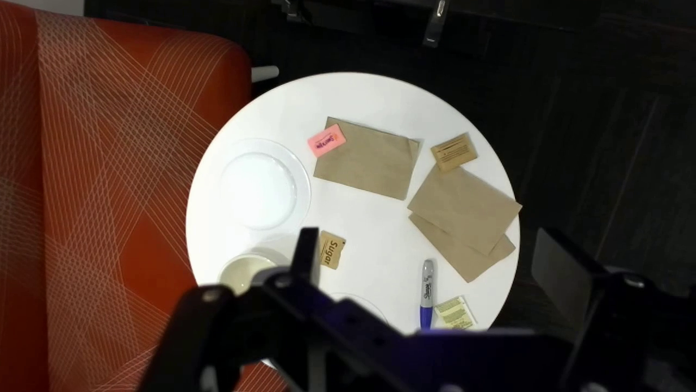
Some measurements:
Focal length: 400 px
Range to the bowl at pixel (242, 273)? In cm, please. ~73.4 centimeters
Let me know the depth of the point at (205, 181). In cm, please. ~70.5 centimeters
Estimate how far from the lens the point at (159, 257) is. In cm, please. ~101.0 centimeters
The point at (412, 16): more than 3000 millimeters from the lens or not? no
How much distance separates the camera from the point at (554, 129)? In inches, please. ~55.5 inches
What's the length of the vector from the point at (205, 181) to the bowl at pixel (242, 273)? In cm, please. ~18.0 centimeters
